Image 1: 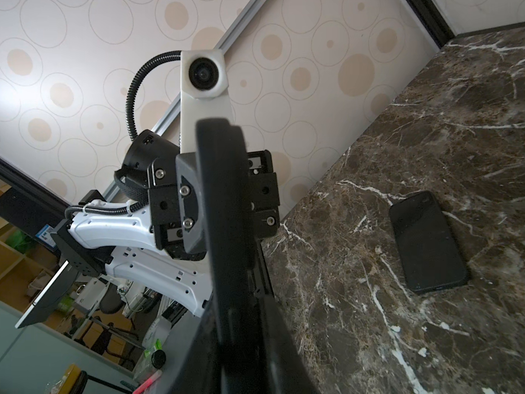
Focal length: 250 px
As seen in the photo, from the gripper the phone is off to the right.
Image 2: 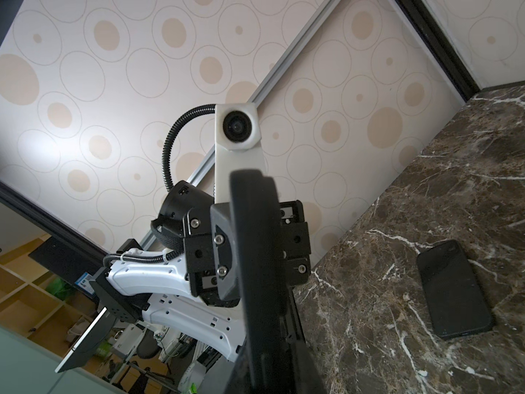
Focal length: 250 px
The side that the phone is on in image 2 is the right.
